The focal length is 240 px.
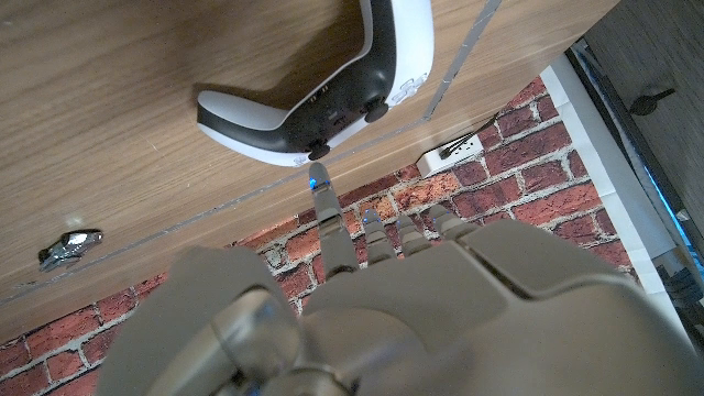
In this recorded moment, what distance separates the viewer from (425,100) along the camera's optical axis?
0.314 meters

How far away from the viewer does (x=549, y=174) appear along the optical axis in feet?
1.948

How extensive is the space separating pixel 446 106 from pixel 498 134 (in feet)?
1.170

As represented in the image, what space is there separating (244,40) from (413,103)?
220mm

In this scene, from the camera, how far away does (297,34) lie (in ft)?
0.504

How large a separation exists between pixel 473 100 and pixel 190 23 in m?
0.392

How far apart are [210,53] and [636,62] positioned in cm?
185.2

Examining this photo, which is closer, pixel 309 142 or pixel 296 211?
pixel 309 142

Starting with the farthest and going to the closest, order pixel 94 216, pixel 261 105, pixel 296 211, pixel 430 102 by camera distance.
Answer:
pixel 296 211 > pixel 430 102 > pixel 94 216 > pixel 261 105

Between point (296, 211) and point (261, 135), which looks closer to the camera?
point (261, 135)

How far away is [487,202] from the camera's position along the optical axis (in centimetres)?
61.5

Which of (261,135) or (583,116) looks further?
(583,116)

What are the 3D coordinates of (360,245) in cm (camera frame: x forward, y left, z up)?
(57.9, -3.3, -9.1)

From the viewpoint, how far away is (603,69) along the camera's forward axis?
129.7 centimetres

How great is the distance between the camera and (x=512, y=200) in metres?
0.609

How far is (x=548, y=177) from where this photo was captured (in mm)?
594

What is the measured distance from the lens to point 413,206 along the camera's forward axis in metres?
0.609

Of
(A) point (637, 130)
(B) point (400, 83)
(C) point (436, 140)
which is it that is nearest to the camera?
(B) point (400, 83)

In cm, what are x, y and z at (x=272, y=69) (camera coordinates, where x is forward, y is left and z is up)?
(17.1, 5.2, 8.6)

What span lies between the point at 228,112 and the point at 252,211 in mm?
309

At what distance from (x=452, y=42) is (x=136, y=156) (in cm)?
28.7

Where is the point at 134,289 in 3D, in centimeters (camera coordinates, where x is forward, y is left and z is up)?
(64.6, 55.9, -20.8)

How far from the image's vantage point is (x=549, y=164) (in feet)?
1.949
